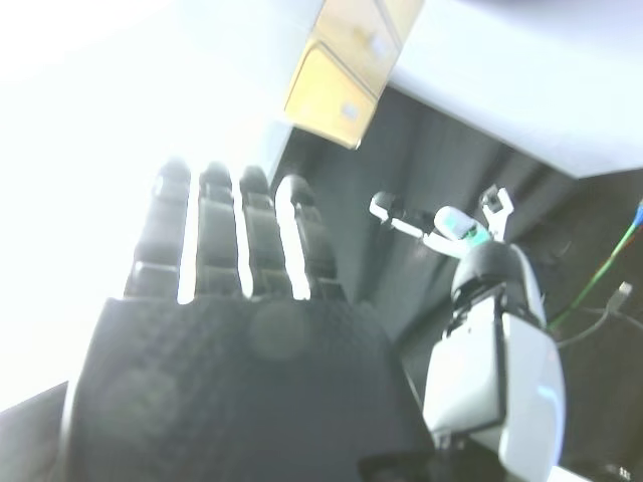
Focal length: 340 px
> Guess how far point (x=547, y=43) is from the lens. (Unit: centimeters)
28.5
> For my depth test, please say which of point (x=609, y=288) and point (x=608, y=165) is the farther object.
point (x=609, y=288)
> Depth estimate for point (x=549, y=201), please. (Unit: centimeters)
80.2
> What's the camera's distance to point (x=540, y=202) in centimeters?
80.6
